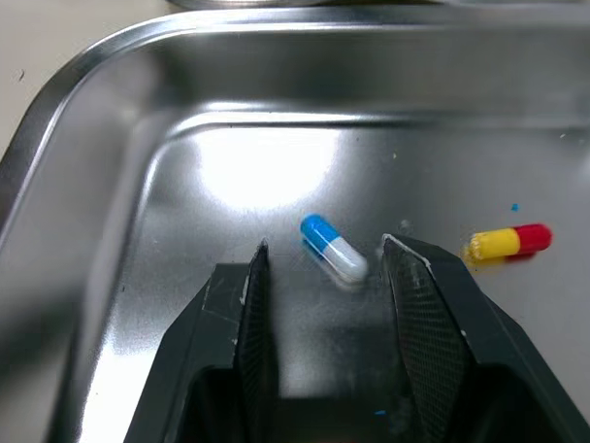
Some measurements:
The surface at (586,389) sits 87 millimetres from the camera.
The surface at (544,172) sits 120 millimetres from the camera.
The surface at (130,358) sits 93 millimetres from the camera.
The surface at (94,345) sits 91 millimetres from the camera.
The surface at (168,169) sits 121 millimetres from the camera.
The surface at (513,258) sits 105 millimetres from the camera.
